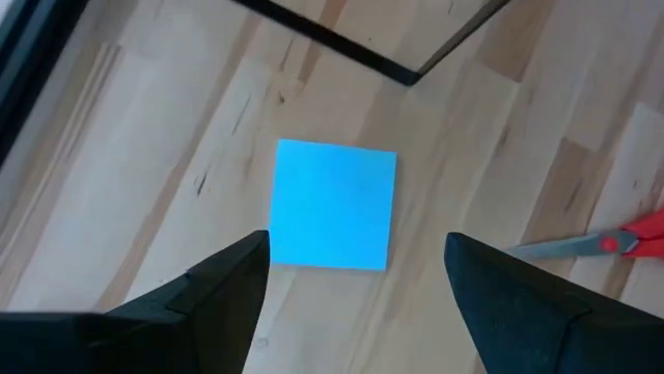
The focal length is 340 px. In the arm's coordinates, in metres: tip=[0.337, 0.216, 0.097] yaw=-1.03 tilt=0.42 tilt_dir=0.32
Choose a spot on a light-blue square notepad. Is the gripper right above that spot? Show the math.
Light-blue square notepad: pixel (332, 204)
Going straight down, the gripper lands at: (334, 229)
Gap right in the image ≈ -0.002 m
Gap up in the image ≈ 0.016 m
Image right, in the arm's axes = (cos(yaw), sin(yaw)) = (cos(-1.03), sin(-1.03)) = (0.515, -0.857)
Image up, in the arm's axes = (-sin(yaw), cos(yaw)) = (0.857, 0.515)
Move = gap right × image right + gap up × image up = -0.002 × (0.515, -0.857) + 0.016 × (0.857, 0.515) = (0.013, 0.010) m
Target = tip + move = (0.337, 0.216) + (0.013, 0.010) = (0.350, 0.226) m
Distance to move = √(0.013² + 0.010²) = 0.016 m
Lined up (within 0.02 m)? 0.016 < 0.02, so yes
